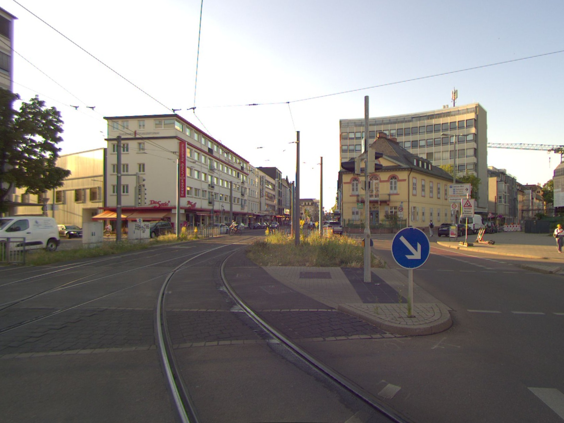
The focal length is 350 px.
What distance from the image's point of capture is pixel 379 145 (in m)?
54.7

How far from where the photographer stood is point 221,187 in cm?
6819

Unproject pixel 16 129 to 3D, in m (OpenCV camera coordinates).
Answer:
(-19.60, -5.84, 26.31)

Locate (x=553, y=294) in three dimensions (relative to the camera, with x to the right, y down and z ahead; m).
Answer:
(5.65, 1.66, 7.03)

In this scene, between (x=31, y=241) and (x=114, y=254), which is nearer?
(x=114, y=254)

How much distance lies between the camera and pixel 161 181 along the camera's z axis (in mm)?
48679

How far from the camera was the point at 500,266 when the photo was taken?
12.0 m

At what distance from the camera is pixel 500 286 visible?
802 centimetres

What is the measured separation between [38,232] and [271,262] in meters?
12.8

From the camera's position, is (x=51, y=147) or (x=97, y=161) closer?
(x=51, y=147)

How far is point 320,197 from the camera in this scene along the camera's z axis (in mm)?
27556

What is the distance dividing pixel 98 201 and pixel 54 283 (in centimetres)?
4673

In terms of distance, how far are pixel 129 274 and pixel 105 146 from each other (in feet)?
152

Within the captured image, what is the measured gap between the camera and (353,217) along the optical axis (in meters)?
52.2

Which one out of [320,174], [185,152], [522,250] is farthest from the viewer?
[185,152]

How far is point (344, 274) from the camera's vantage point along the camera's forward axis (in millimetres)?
9478

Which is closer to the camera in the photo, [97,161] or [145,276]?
[145,276]

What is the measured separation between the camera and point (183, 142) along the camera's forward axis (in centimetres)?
4891

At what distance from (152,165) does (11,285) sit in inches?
1687

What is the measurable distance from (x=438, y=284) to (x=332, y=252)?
6.14 m

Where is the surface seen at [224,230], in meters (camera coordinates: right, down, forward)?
(-7.98, 2.47, 48.56)

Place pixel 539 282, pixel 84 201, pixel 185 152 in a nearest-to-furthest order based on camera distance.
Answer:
pixel 539 282, pixel 185 152, pixel 84 201

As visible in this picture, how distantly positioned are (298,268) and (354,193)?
42.8 metres
